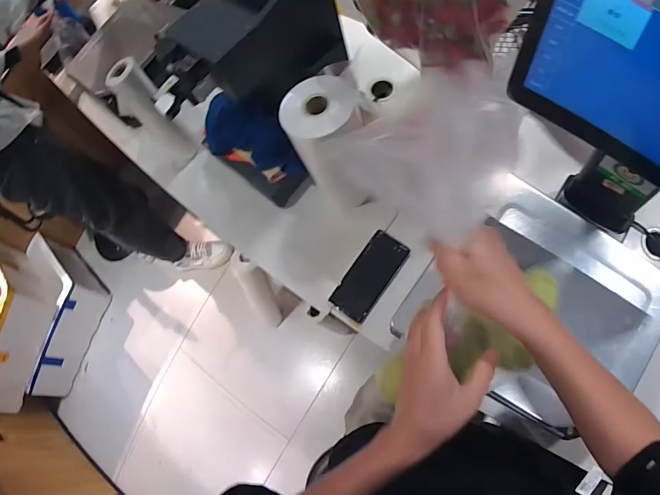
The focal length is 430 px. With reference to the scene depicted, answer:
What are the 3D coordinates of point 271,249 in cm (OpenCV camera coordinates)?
(-11.5, 0.3, 83.0)

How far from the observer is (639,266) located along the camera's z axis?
0.515 meters

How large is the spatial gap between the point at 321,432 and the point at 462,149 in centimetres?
118.4

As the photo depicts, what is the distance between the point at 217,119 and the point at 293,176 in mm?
193

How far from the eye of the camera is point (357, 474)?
0.367 meters

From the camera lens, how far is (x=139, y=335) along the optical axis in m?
1.464

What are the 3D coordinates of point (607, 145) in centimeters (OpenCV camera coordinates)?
(28.2, -11.1, 37.2)

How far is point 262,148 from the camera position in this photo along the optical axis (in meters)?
0.777

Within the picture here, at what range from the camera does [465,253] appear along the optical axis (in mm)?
356

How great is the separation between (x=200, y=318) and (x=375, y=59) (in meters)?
1.103

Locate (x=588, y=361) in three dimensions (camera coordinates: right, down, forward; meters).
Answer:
(0.213, 0.099, 0.307)

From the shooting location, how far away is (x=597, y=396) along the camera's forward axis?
0.964ft

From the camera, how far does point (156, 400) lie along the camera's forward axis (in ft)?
4.512

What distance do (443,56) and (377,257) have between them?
35.6 centimetres

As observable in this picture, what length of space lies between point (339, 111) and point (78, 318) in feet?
4.178

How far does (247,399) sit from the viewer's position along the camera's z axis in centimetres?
142.5

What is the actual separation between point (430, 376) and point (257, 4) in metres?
0.522

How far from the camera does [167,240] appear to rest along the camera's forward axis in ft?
4.774
